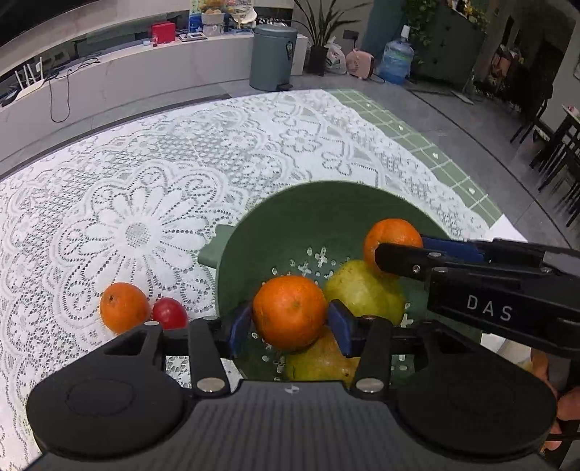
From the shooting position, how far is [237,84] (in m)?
1.471

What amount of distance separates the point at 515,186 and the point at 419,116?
86.4 centimetres

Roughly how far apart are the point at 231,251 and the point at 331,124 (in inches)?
14.77

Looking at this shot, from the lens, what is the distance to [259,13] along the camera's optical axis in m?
1.372

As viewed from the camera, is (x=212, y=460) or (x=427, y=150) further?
(x=427, y=150)

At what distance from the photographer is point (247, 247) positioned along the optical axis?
0.652ft

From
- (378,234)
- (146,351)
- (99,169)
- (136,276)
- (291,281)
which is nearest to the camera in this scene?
(146,351)

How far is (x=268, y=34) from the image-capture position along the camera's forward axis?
3.806 feet

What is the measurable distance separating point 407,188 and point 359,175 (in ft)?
0.256

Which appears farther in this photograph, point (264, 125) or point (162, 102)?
point (162, 102)

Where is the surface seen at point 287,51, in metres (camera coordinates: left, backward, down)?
(0.022, -1.262, -1.083)

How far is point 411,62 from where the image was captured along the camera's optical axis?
6.408 feet

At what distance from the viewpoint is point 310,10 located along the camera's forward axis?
4.599 feet

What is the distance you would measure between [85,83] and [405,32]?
96.62 inches

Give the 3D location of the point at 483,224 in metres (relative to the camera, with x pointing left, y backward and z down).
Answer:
(-0.317, -0.363, -0.028)

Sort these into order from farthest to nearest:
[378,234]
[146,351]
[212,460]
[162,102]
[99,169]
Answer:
[162,102], [99,169], [378,234], [146,351], [212,460]

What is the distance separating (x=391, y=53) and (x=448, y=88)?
3.869 feet

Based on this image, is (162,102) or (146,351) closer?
(146,351)

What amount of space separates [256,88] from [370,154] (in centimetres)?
136.7

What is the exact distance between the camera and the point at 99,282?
222mm

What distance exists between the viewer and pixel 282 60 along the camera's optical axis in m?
1.303

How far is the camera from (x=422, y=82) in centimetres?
221.7

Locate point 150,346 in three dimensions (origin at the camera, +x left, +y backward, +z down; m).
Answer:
(0.046, -0.075, 0.034)
